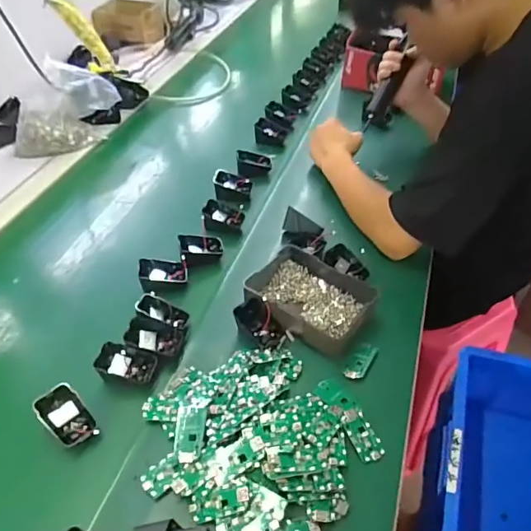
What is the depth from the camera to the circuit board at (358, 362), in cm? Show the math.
Opposite edges: (370, 344), (350, 380)
Actual span across the view ≈ 5.4 cm
Apparent span = √((370 − 350)² + (380 − 344)²) = 41 px
Focal length ≈ 470 px
Depth = focal length × actual span ÷ apparent span = 470 × 5.4 ÷ 41 = 61.9 cm
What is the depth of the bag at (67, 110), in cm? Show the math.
Opposite edges: (64, 62), (23, 158)
Actual span across the view ≈ 20.4 cm
Apparent span = √((64 − 23)² + (158 − 62)²) = 104 px
Depth = focal length × actual span ÷ apparent span = 470 × 20.4 ÷ 104 = 92.2 cm
